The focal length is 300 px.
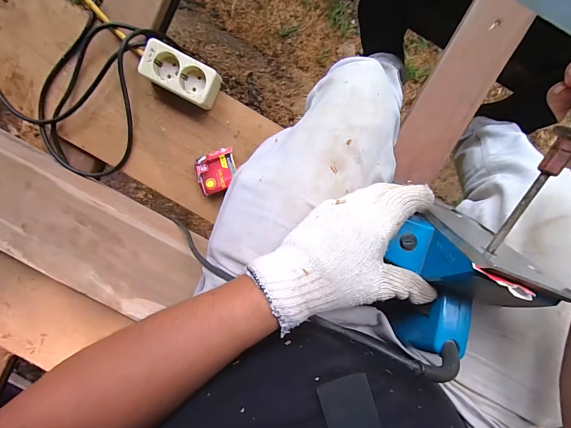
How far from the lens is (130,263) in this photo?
0.459 metres

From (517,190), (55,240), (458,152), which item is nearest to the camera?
(517,190)

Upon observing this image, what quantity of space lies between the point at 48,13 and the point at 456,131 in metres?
0.665

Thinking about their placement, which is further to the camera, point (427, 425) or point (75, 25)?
point (75, 25)

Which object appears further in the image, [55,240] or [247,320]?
[55,240]

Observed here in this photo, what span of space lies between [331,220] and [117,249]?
35.7 cm

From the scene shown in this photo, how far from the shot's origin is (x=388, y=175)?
358 millimetres

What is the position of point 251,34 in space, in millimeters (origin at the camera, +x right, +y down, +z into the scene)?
(-154, -815, 1384)

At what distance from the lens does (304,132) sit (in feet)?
1.139

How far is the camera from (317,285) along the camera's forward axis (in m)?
0.243

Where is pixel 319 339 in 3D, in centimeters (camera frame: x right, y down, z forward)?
(3.0, 11.0, 26.4)

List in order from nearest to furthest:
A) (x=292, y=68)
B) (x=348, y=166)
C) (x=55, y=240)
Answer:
(x=348, y=166) < (x=55, y=240) < (x=292, y=68)

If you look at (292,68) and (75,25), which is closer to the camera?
(75,25)

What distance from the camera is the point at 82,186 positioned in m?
0.463

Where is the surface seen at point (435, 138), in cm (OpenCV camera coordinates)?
(23.8, -12.1, 48.2)

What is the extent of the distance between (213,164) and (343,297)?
12.37 inches

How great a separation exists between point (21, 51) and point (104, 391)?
0.559m

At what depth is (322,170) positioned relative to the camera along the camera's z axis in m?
0.318

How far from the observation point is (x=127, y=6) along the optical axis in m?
0.481

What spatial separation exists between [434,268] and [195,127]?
0.400 metres

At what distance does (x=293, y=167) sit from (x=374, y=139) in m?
0.094

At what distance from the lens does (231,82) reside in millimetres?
1394

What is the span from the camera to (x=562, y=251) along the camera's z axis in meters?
0.314
